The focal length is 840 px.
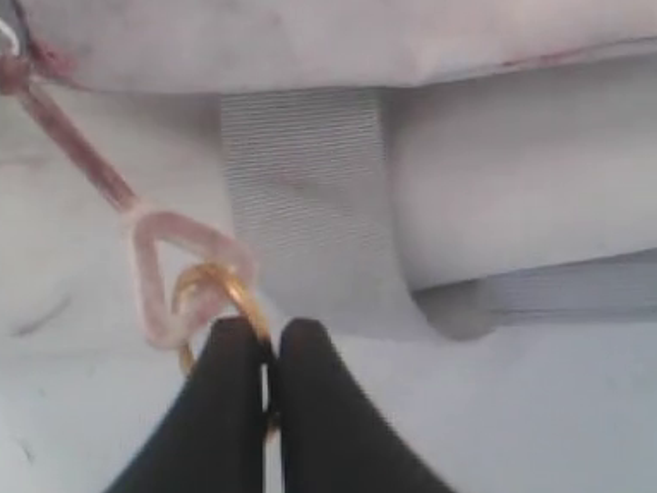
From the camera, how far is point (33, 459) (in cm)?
25.8

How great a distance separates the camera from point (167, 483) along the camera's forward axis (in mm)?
79

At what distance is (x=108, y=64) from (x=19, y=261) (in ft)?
0.205

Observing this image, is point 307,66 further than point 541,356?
No

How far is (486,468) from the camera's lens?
26.2 centimetres

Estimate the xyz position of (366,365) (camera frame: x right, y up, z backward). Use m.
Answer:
(0.011, -0.035, -0.259)

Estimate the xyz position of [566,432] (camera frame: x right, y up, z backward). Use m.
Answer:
(0.069, -0.054, -0.262)

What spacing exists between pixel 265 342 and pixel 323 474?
0.031 m

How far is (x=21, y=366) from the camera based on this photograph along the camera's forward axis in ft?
0.839

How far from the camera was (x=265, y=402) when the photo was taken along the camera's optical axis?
0.105 m

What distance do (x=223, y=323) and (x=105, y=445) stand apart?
0.526 feet

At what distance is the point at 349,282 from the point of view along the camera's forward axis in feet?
0.652

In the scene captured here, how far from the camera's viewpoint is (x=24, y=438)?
258 mm

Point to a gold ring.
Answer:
(216,294)

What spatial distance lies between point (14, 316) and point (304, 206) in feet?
0.251

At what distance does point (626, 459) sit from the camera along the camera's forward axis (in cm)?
26.3

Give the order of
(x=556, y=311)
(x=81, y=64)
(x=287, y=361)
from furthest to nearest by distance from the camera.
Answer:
1. (x=556, y=311)
2. (x=81, y=64)
3. (x=287, y=361)

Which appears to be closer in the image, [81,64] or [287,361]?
[287,361]
